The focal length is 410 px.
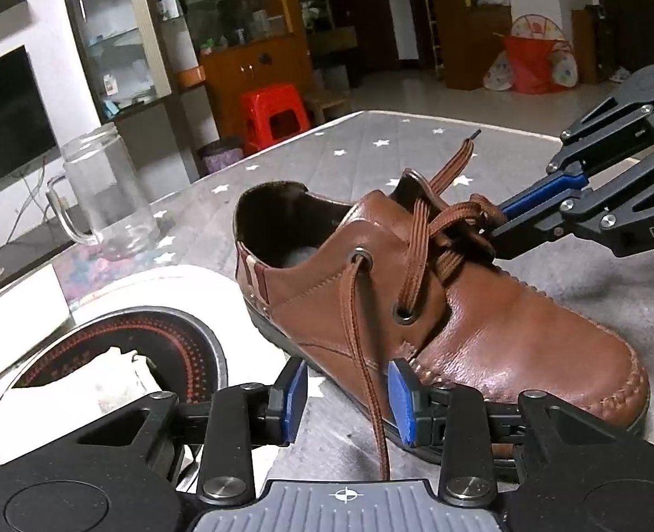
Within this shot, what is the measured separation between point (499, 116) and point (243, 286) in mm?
2960

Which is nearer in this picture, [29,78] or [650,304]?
[650,304]

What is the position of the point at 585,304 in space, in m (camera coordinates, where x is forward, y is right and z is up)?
(0.231, 0.168, -0.025)

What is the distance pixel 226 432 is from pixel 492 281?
0.145 meters

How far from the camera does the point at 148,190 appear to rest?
2133 millimetres

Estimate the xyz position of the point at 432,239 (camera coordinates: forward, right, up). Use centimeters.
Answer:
(17.8, 4.6, 1.2)

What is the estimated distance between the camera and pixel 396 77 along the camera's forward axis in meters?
4.328

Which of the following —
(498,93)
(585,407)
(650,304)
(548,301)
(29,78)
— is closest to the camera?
(585,407)

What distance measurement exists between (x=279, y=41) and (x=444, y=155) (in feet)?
7.593

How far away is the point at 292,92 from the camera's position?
2194 mm

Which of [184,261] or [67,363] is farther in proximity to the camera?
[184,261]

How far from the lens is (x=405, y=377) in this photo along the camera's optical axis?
11.7 centimetres

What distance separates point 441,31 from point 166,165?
2.800 m

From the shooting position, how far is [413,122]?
627 mm

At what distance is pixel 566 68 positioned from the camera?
300.6 cm

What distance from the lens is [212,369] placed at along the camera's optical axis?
262 millimetres

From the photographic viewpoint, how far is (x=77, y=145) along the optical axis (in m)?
0.380
